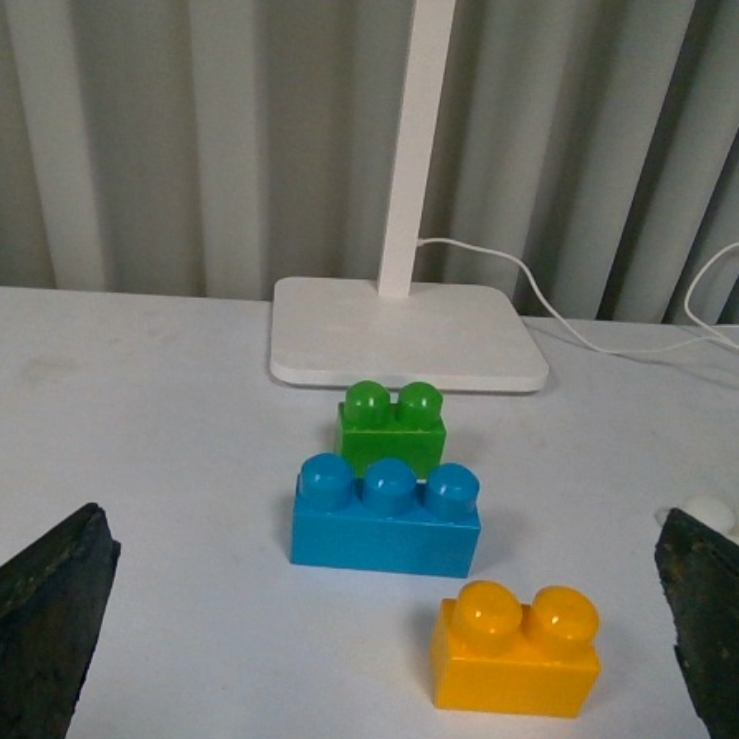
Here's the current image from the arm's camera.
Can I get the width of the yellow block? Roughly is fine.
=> 7 cm
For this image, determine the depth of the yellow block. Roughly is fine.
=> 27 cm
